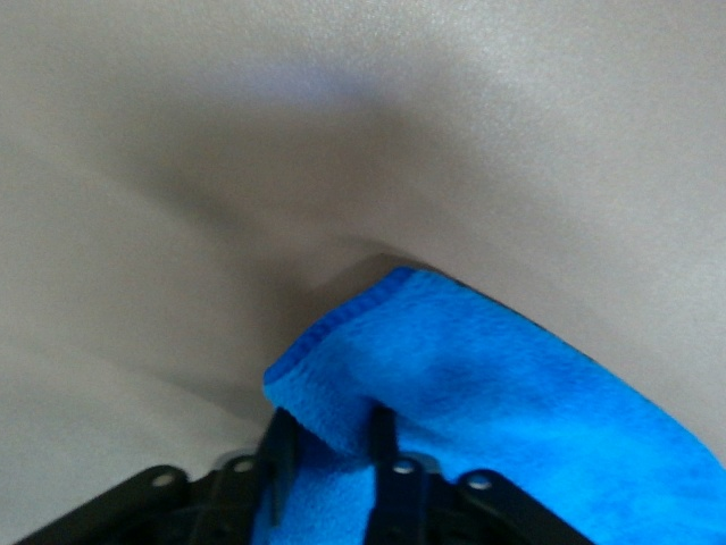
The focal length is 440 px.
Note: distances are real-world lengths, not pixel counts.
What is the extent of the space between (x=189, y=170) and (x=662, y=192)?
0.140 m

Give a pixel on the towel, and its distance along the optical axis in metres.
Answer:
(476,375), 0.143 metres

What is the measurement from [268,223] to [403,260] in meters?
0.043

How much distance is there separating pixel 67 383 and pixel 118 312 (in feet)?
0.123

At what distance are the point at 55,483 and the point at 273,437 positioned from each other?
10.8cm

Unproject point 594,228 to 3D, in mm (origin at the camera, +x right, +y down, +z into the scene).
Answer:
(71, -13, 134)

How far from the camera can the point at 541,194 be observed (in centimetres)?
13.0

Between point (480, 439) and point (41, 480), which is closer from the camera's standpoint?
point (480, 439)

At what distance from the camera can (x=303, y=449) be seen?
0.489ft

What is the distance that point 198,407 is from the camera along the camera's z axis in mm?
160

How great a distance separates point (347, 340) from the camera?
0.139 meters

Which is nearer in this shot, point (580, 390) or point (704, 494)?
point (580, 390)

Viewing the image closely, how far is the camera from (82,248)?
13.6 centimetres

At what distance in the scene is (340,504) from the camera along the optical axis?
0.495 ft

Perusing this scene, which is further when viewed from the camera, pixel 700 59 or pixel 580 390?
pixel 580 390

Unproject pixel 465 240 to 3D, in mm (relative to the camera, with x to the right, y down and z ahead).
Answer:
(32, -10, 135)

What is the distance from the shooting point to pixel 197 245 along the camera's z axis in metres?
0.136

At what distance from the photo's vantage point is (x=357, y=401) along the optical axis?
0.471ft
